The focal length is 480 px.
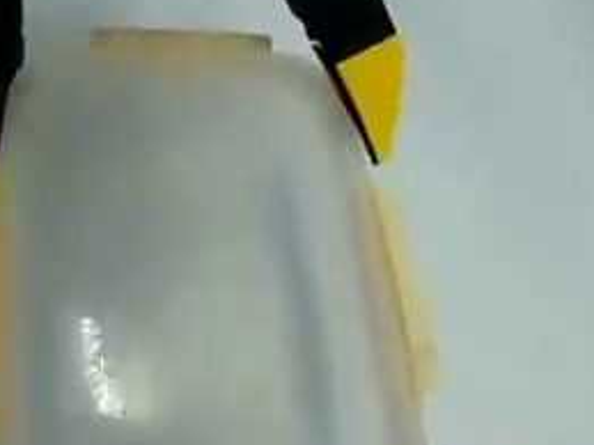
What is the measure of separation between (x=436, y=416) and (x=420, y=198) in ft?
0.351

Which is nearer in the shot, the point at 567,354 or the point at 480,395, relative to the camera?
the point at 480,395

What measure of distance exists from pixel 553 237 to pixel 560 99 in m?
0.144

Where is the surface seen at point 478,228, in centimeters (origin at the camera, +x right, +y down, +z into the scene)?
(9.8, 0.2, 24.9)

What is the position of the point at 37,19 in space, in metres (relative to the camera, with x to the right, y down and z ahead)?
(-0.138, -0.115, 0.224)

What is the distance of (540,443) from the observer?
8.08 inches

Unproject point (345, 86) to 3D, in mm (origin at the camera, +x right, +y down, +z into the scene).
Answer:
(14, -37, 128)

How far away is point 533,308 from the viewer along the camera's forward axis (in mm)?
238

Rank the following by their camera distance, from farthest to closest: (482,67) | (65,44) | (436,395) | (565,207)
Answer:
(482,67), (565,207), (65,44), (436,395)

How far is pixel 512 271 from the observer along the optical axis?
244mm

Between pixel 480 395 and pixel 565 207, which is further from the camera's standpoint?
pixel 565 207

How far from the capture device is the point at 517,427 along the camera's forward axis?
205mm

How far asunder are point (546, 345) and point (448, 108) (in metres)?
0.148

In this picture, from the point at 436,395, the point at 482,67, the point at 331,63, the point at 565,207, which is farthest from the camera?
the point at 482,67

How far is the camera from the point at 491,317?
0.226 m

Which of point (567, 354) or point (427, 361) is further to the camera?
point (567, 354)

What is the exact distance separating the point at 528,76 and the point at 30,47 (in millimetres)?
346

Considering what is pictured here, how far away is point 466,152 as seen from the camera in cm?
27.2

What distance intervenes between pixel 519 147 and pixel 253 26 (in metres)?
0.184

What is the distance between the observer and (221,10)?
0.264m

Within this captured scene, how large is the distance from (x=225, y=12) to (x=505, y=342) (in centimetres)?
23.6

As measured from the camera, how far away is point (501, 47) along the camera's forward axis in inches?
13.69

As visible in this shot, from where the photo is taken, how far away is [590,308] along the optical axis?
0.255 meters
